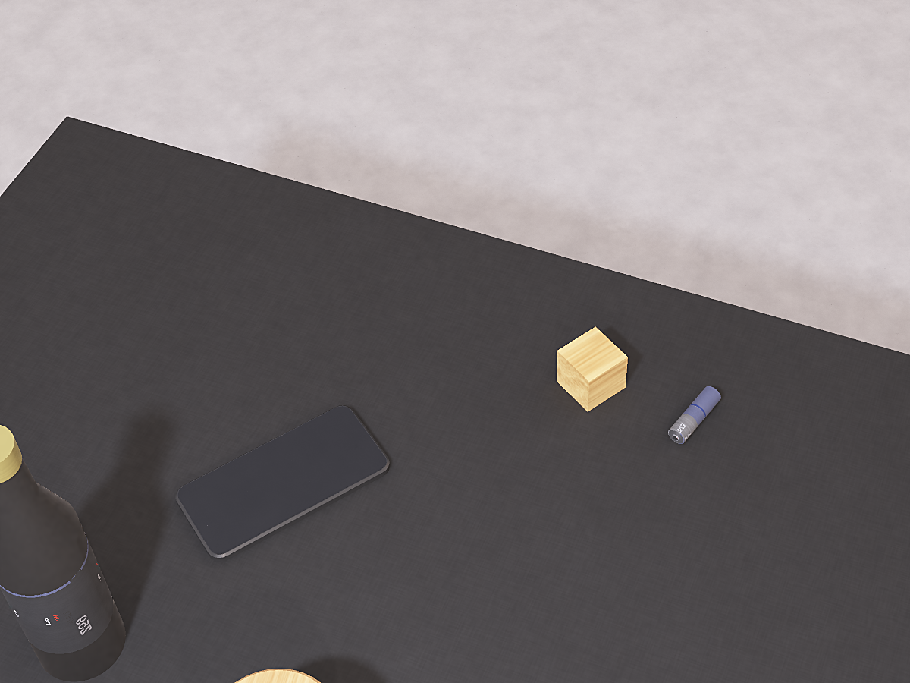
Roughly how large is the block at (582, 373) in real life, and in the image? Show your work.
Physical size ≈ 5.3 cm
Opposite edges: (562, 387), (620, 350)
Apparent size = √((620 − 562)² + (387 − 350)²) = 69 px
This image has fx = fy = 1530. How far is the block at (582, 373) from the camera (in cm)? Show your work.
Distance from the camera = focal length × physical size ÷ apparent size = 1530 × 5.3 ÷ 69 = 117.5 cm
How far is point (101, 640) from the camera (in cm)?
99.9
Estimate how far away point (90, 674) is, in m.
1.02
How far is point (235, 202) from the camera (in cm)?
129.5
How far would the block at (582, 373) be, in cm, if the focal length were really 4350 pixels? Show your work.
Distance from the camera = focal length × physical size ÷ apparent size = 4350 × 5.3 ÷ 69 = 334.1 cm
